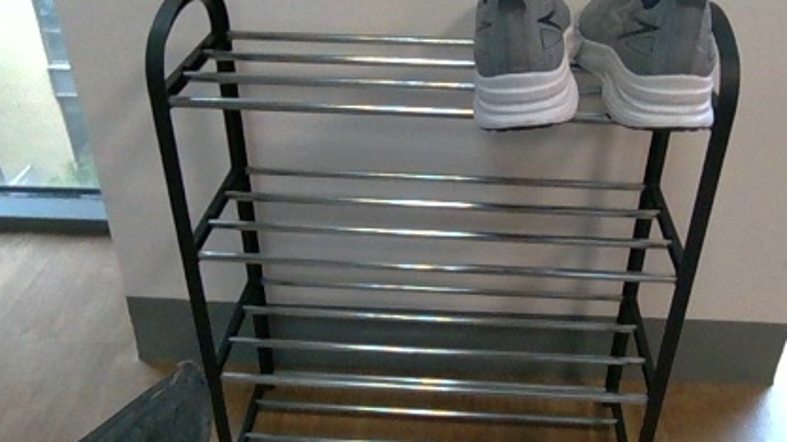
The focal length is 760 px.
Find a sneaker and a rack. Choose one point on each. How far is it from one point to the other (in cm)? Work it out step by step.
Sneaker: at (650, 50), depth ≈ 56.8 cm
Rack: at (455, 286), depth ≈ 91.6 cm
Gap across the image ≈ 24.7 cm
Depth gap = 91.6 − 56.8 = 34.8 cm
Straight-line distance = √(gap across the image² + depth gap²) = √(24.7² + 34.8²) = 42.7 cm
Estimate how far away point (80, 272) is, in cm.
141.7
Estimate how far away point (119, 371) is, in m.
1.19
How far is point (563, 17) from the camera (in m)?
0.59
